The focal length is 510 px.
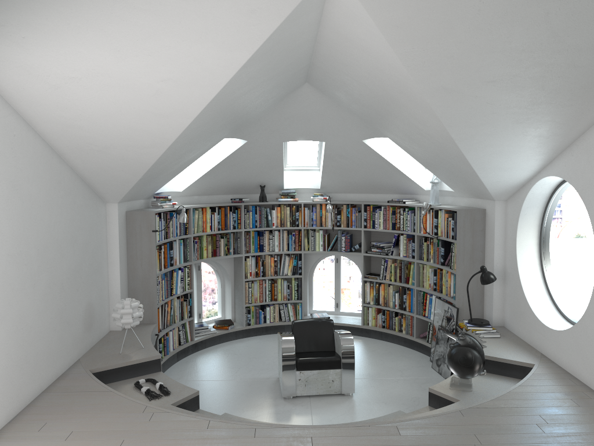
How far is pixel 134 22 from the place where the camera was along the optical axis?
118 inches

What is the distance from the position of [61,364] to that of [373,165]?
4.57m

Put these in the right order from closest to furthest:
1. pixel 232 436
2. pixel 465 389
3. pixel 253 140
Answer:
pixel 232 436, pixel 465 389, pixel 253 140

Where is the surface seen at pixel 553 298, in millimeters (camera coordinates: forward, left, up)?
(5422, -2701, -961)

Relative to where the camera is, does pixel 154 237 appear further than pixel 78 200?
Yes

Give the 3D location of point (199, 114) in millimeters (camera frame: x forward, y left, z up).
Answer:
(4044, 764, 730)

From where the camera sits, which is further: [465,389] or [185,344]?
[185,344]

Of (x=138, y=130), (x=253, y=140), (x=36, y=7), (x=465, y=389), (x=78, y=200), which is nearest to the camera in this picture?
(x=36, y=7)

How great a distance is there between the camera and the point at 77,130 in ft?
13.9

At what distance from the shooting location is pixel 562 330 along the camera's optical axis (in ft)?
15.6

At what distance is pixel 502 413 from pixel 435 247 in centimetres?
319

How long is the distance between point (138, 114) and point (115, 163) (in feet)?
3.32

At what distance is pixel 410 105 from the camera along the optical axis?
4.26 meters

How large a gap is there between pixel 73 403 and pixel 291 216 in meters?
4.47

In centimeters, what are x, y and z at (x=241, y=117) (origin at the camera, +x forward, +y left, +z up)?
(544, 59, 96)

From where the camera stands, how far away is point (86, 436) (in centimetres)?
357

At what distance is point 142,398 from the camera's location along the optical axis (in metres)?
4.56

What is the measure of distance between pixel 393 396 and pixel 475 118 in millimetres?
3290

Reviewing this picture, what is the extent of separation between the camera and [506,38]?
3178 millimetres

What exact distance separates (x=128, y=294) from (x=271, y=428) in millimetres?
3194

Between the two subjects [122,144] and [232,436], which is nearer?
[232,436]

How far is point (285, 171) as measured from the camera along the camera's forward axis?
809cm

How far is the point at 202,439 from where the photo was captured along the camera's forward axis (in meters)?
3.52
